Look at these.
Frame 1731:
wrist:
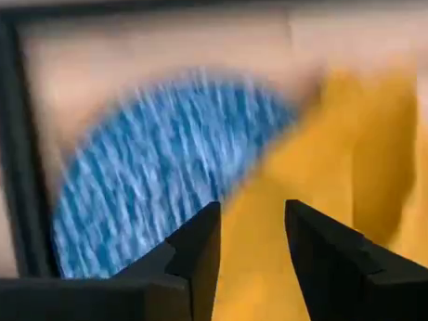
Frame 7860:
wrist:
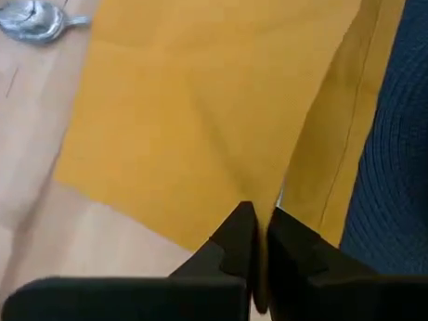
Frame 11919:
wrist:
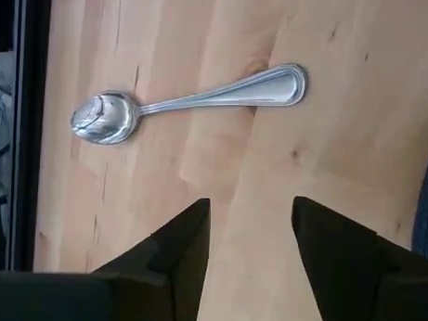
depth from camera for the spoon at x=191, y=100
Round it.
Roughly 19 cm
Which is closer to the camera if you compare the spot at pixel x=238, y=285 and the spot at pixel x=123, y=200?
The spot at pixel x=238, y=285
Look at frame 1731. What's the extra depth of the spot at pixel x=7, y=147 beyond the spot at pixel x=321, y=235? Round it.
Roughly 14 cm
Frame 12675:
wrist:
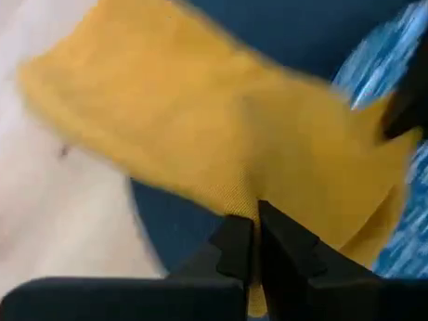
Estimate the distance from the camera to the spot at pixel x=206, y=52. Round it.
Roughly 21 cm
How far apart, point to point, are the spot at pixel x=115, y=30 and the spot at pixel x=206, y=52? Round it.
Roughly 7 cm
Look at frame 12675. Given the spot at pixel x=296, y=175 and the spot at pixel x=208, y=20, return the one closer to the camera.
The spot at pixel x=296, y=175
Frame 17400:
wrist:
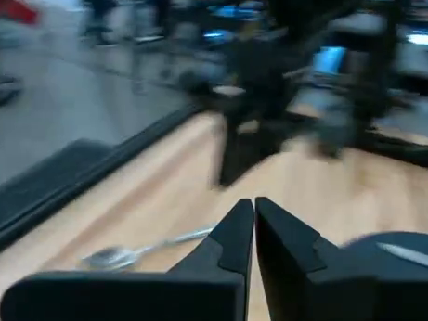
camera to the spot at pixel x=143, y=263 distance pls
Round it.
Roughly 36 cm
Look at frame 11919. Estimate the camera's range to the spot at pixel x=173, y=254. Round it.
Roughly 7 cm
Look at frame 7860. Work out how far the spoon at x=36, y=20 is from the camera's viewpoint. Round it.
Roughly 26 cm
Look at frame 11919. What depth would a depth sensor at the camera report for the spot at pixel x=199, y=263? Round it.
Roughly 8 cm
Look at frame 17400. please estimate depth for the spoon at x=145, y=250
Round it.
Roughly 37 cm
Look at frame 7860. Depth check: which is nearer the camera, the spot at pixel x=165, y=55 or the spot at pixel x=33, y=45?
The spot at pixel x=165, y=55
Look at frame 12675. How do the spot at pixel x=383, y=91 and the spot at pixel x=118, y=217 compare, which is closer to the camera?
The spot at pixel x=383, y=91
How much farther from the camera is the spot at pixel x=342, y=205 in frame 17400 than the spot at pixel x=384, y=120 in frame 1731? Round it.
24 cm
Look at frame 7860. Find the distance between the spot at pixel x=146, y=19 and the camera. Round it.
Roughly 25 cm
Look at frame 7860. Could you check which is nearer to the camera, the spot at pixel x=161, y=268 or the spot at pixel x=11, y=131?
The spot at pixel x=161, y=268
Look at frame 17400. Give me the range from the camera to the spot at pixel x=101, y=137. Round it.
Roughly 221 cm
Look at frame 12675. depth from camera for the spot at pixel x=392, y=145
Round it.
Roughly 13 cm
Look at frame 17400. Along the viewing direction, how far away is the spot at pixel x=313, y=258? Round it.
Roughly 6 cm
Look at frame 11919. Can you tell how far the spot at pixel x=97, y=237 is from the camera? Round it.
Roughly 27 cm
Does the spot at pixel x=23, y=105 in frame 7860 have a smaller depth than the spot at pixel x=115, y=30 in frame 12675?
No
